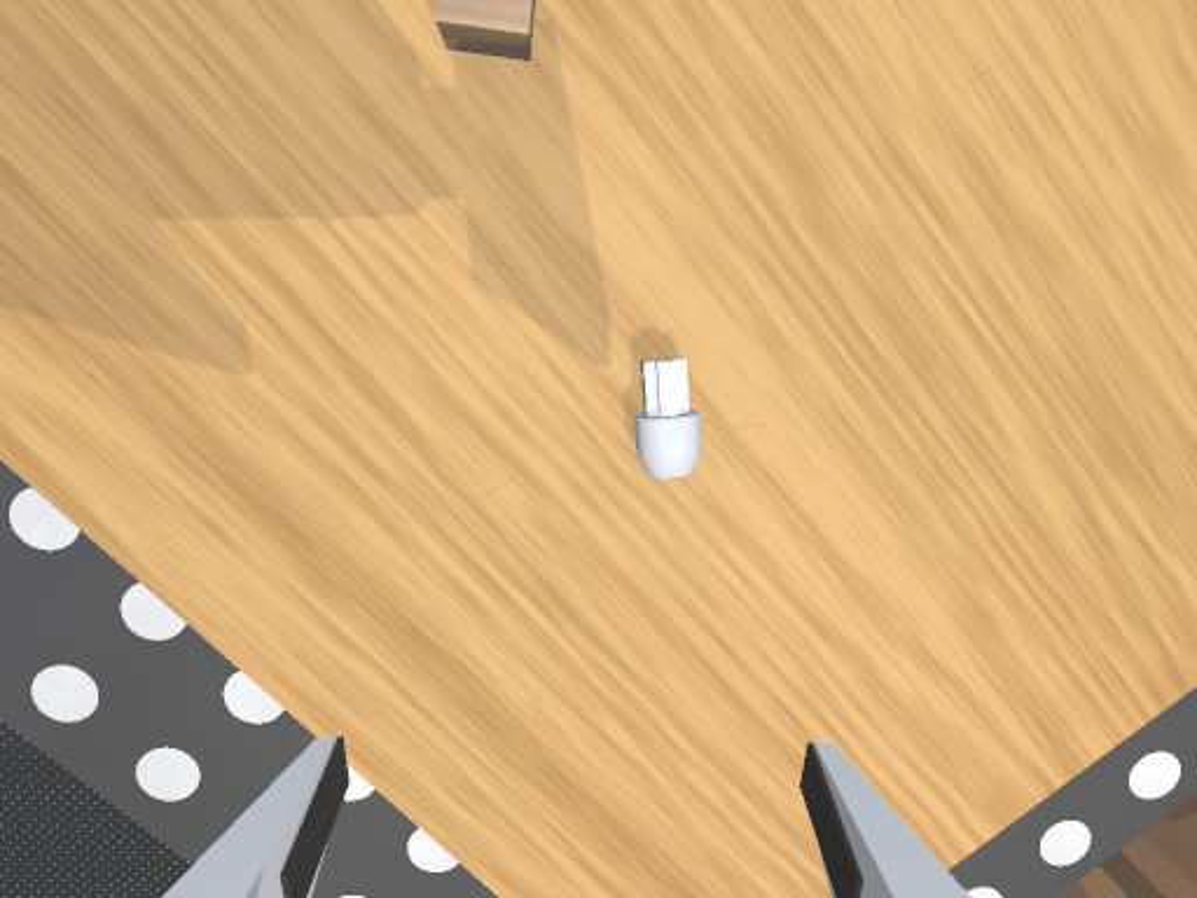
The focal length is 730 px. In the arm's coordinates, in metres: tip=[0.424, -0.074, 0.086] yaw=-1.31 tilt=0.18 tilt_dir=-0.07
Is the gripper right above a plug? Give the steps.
Plug: at (667, 419)
Going straight down, the gripper lands at: (561, 554)
Error right in the image ≈ 0.028 m
Error up in the image ≈ 0.043 m
Image right, in the arm's axes = (cos(yaw), sin(yaw)) = (cos(-1.31), sin(-1.31)) = (0.258, -0.966)
Image up, in the arm's axes = (-sin(yaw), cos(yaw)) = (0.966, 0.258)
Move = error right × image right + error up × image up = 0.028 × (0.258, -0.966) + 0.043 × (0.966, 0.258) = (0.049, -0.016) m
New position = tip + move = (0.424, -0.074) + (0.049, -0.016) = (0.473, -0.090) m
Distance to move = √(0.049² + (-0.016)²) = 0.052 m
Lined up (within 0.02 m)? 0.052 ≥ 0.02, so no
